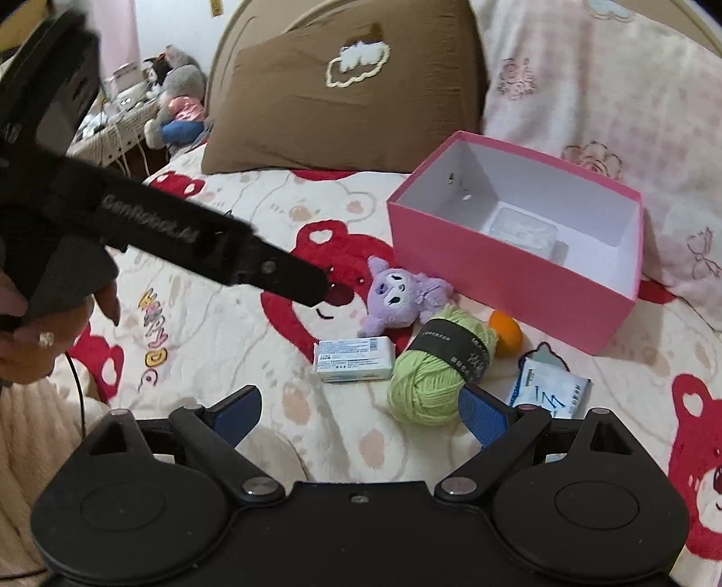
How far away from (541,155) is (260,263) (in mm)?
418

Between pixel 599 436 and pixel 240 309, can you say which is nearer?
pixel 599 436

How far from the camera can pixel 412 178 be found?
37.6 centimetres

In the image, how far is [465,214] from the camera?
0.473 metres

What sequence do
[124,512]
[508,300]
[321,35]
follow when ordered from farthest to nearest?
[321,35], [508,300], [124,512]

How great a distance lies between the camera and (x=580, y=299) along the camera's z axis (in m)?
0.271

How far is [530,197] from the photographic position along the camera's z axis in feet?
1.416

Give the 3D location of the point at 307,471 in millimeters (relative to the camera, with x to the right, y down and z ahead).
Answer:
(-46, 140, 272)

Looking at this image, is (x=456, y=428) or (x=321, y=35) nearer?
(x=456, y=428)

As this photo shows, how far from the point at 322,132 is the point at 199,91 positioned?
2.788 feet

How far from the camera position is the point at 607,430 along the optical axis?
69 mm

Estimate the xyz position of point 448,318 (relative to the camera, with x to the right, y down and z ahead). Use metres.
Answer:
(0.083, 0.005, 0.309)

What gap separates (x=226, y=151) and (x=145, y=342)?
1.549 ft

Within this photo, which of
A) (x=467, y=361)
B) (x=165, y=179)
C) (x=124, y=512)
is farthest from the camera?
(x=165, y=179)

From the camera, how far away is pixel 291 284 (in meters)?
0.145

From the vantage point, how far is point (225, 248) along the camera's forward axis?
4.30 inches

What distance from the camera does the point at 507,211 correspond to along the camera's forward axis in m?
0.420

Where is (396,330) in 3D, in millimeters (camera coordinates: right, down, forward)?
(42, 20, 383)

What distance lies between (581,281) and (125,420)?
32.8cm

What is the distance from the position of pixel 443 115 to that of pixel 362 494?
1.769ft

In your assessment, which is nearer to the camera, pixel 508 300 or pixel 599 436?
pixel 599 436

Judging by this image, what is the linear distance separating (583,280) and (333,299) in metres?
0.289

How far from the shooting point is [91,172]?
0.241ft
